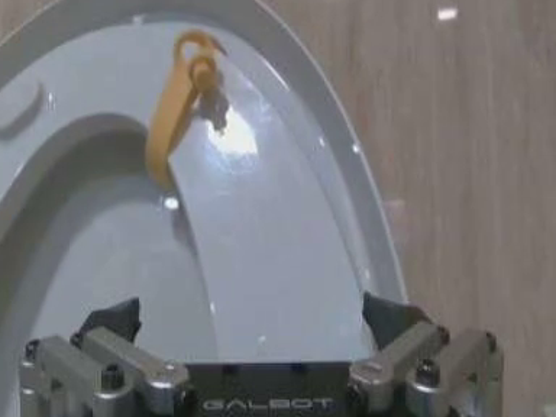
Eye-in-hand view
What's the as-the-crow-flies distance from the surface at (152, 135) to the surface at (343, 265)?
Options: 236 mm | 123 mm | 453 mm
123 mm
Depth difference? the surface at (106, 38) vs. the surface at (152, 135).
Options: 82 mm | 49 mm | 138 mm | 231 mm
49 mm
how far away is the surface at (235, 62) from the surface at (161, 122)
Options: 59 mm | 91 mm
59 mm
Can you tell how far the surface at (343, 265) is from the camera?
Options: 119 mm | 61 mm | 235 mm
235 mm
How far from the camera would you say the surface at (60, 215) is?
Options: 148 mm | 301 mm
301 mm
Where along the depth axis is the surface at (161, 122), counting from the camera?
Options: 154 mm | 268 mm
268 mm
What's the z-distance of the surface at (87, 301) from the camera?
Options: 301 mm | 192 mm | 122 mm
301 mm
